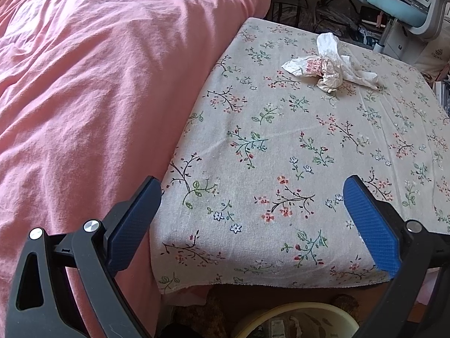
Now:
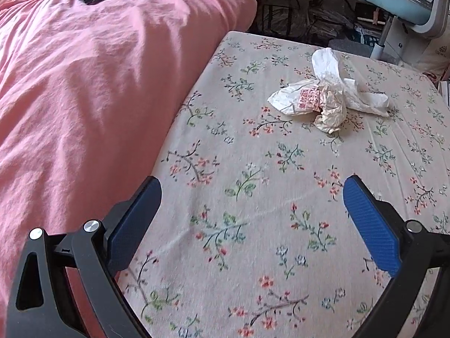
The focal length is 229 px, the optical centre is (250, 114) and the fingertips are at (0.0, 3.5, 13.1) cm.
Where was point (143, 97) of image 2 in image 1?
[189, 52]
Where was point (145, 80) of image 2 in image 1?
[190, 42]
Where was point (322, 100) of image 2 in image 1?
[323, 67]
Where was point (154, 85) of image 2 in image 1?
[195, 48]
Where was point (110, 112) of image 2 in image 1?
[166, 57]
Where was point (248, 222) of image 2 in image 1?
[268, 138]
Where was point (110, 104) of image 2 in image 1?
[166, 52]
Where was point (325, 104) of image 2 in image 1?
[325, 70]
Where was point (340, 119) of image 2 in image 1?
[337, 83]
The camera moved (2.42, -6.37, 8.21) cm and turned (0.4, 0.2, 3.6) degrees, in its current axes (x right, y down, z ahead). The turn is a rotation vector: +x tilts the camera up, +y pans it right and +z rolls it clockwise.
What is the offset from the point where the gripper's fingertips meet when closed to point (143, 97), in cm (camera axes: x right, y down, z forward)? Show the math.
Match in image 1: (189, 52)
Lens distortion: too large to triangulate
Depth ≈ 24.0 cm
Right of the camera ≈ -12.2 cm
Down from the camera ≈ -2.0 cm
From the fingertips = (right, down, depth) − fingertips = (-12.2, -2.0, 24.0) − (0.0, 3.5, 13.1) = (-12.2, -5.5, 10.9) cm
Is that point where the fingertips would close? no
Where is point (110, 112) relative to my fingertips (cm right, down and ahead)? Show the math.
Match in image 1: (166, 57)
Lens distortion: too large to triangulate
Depth ≈ 19.7 cm
Right of the camera ≈ -14.0 cm
Down from the camera ≈ -0.2 cm
From the fingertips = (right, down, depth) − fingertips = (-14.0, -0.2, 19.7) − (0.0, 3.5, 13.1) = (-14.0, -3.7, 6.6) cm
Is that point where the fingertips would close? no
